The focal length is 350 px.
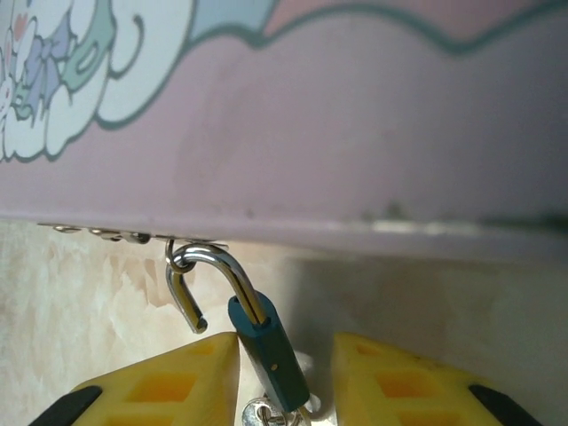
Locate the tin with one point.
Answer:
[311, 133]

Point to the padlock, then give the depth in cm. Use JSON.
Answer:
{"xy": [267, 356], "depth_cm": 8.8}

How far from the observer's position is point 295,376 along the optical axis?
3.61 inches

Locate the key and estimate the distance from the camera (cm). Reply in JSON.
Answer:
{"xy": [262, 413], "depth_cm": 10.7}

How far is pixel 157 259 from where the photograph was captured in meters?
0.16

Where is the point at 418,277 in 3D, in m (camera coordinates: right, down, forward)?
(0.034, 0.015, 0.087)

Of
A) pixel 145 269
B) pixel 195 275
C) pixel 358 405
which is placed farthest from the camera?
pixel 145 269

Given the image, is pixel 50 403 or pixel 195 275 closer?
pixel 195 275

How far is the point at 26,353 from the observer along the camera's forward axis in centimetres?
25.4

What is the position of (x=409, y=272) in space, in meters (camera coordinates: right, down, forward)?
(0.032, 0.014, 0.089)

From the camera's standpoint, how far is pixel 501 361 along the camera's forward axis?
0.243 ft

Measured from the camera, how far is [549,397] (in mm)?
69

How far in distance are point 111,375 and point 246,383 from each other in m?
0.06

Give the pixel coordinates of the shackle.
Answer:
[209,261]

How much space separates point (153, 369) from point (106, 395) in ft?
0.04

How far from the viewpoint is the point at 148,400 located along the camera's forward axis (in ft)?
0.22

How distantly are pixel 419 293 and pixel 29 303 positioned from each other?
29.3 centimetres

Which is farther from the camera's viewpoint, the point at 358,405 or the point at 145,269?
the point at 145,269

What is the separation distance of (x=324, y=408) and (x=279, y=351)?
0.03 m

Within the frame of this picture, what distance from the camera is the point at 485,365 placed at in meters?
0.08

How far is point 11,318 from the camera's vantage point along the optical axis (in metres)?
0.29
